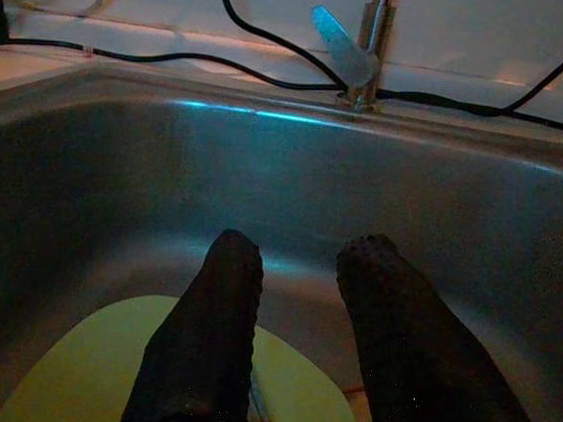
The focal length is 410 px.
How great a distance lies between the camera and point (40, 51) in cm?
42.3

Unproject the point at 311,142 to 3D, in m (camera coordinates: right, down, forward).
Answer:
(0.026, -0.059, 0.348)

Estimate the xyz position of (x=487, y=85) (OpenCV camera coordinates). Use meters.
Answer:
(0.203, -0.124, 0.395)

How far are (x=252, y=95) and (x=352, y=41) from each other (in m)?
0.099

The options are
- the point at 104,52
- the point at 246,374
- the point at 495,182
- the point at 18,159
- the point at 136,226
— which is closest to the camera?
the point at 246,374

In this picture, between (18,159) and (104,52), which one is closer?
(18,159)

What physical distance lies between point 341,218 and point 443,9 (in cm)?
22.0

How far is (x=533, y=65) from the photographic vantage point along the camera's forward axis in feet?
1.260

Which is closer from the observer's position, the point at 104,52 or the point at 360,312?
the point at 360,312

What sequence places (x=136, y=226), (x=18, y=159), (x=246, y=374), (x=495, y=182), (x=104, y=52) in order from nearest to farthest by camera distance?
(x=246, y=374), (x=18, y=159), (x=495, y=182), (x=136, y=226), (x=104, y=52)

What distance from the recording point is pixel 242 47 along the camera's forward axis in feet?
1.353

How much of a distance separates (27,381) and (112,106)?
21.6 cm

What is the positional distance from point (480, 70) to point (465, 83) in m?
0.019

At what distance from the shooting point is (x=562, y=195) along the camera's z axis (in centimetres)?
30.5

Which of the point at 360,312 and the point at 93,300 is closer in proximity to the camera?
the point at 360,312

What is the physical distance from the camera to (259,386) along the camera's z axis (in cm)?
29.2

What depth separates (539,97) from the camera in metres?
0.387

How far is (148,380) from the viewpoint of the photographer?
0.059m

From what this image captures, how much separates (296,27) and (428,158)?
187 millimetres

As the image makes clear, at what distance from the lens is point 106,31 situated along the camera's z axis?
43.2cm

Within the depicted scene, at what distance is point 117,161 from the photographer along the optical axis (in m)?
0.341

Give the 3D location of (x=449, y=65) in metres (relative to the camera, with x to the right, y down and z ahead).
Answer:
(0.167, -0.145, 0.398)

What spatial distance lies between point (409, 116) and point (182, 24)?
0.257 m
